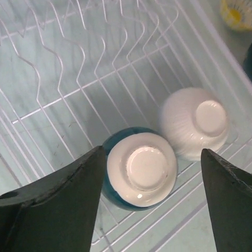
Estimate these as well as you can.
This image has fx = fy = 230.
Give the along-axis distance from the fingertip plane to the teal bowl seen at <139, 168>.
5.2 centimeters.
Robot self-check: advance 5 centimeters in gripper direction; still short of the white bowl seen at <195, 122>? Return a boolean.
True
How far to the side of the end effector does the white bowl seen at <195, 122> lie?
5.9 centimeters to the right.
